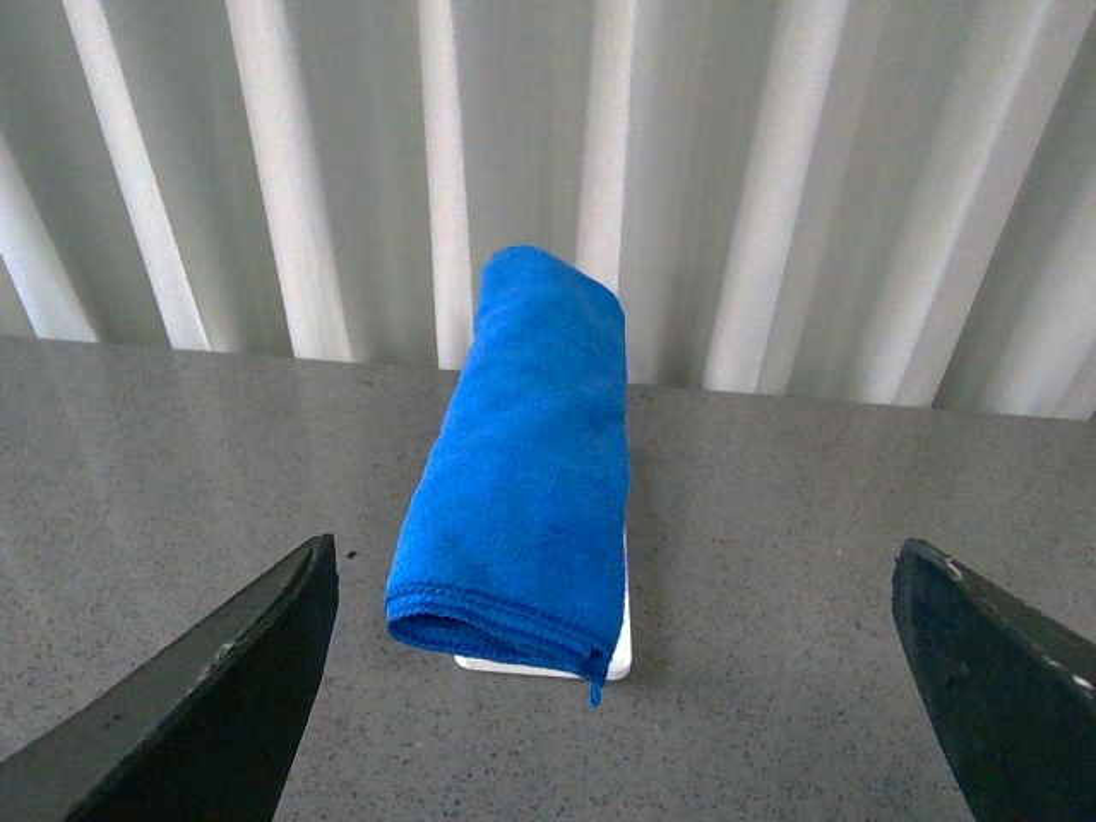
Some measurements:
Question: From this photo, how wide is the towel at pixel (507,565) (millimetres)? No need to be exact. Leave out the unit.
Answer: 98

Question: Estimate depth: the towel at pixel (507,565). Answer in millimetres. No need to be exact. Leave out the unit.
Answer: 276

